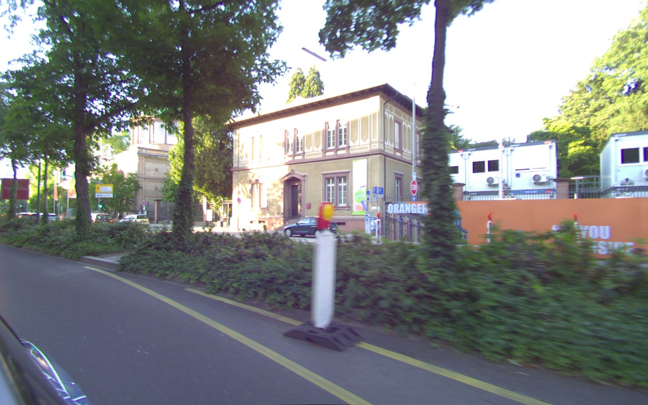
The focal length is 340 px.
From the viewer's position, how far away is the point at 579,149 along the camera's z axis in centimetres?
2520

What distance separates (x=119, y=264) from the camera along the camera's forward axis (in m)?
8.35

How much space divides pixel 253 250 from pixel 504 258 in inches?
199

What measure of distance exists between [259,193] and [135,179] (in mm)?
25789

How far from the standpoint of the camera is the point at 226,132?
36.5m

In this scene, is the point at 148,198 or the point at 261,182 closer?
the point at 261,182

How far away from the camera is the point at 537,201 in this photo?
40.2 ft

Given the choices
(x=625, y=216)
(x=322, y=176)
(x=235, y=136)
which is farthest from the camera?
(x=235, y=136)

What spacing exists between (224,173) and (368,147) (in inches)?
674

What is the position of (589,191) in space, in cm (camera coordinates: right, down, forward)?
(1977, -73, 2463)

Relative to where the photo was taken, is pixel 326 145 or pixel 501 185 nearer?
pixel 501 185

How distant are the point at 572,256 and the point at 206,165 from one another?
32294 millimetres

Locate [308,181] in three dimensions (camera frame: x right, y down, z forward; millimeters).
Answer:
(-845, -1630, 28070)

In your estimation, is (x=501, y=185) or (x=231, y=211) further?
(x=231, y=211)

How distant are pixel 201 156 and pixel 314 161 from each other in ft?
40.2

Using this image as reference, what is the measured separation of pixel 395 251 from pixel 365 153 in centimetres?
1974

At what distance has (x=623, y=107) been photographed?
26.6m

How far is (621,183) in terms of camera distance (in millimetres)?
17697

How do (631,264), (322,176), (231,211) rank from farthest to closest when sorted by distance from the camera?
(231,211) > (322,176) > (631,264)

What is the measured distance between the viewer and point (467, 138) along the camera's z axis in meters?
52.4

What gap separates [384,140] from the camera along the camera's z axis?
82.6 ft

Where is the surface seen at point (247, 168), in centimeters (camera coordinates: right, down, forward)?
(-691, -305, 3239)

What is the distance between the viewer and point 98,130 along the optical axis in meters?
11.5
